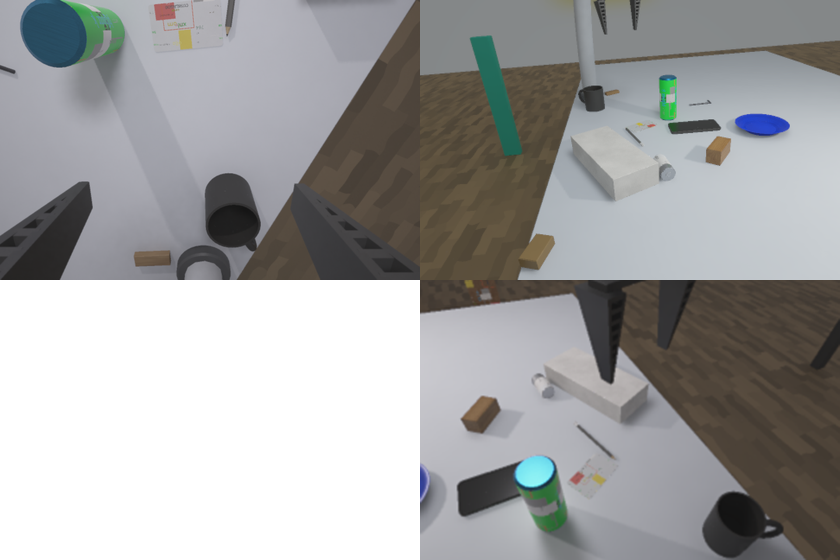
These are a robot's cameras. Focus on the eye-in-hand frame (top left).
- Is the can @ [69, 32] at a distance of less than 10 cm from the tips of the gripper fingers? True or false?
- False
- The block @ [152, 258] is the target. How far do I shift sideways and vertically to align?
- Left: 6.8 cm, down: 28.5 cm
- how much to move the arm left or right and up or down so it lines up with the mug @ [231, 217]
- Right: 5.7 cm, down: 19.9 cm
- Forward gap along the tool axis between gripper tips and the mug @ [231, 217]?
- Roughly 25.1 cm
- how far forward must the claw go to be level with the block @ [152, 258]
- Roughly 26.0 cm
